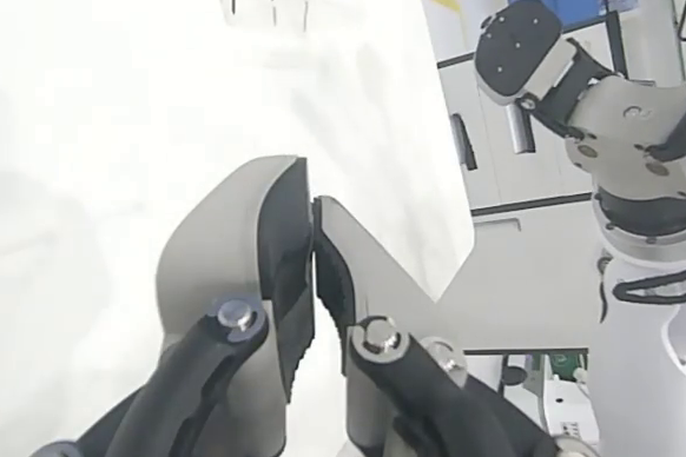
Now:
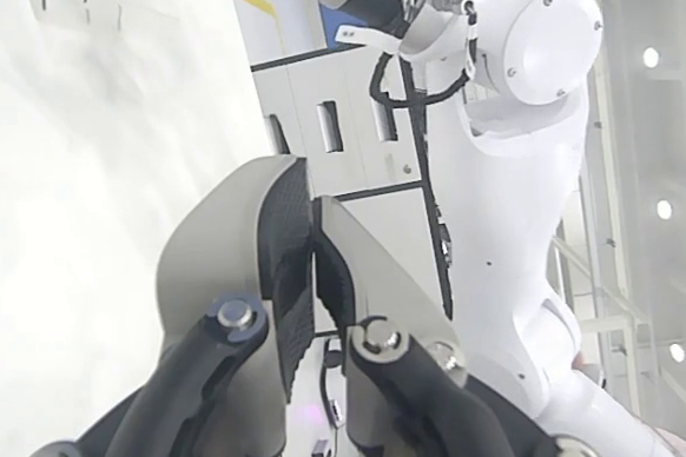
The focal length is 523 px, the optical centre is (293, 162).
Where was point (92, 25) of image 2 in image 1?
[279, 25]
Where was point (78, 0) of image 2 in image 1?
[265, 0]
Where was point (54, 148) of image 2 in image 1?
[235, 157]
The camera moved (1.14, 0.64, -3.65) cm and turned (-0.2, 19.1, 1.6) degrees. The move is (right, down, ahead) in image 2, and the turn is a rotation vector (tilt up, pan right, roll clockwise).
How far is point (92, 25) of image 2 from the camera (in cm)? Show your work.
Same point in image 1: (279, 25)
Lens distortion: small
Corrected for the turn = (279, 25) rotated by (0.2, -19.1, -1.6) degrees = (92, 16)
Shift in y = 16 − 25 = -9 px, too small to triangulate
Estimated depth ≈ 35.2 cm
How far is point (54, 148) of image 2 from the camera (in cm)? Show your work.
Same point in image 1: (235, 157)
Lens distortion: small
Corrected for the turn = (235, 157) rotated by (0.2, -19.1, -1.6) degrees = (44, 159)
Shift in y = 159 − 148 = 11 px
Pixels from centre = 159 − 162 = -3 px
Depth = (focal length × move down − pixels from centre × move ahead) ÷ shift = (523 × 0.64 − (-3) × (-3.65)) ÷ 11 = (334.72 − 10.95) ÷ 11 = 323.77 ÷ 11 = 29.4 cm
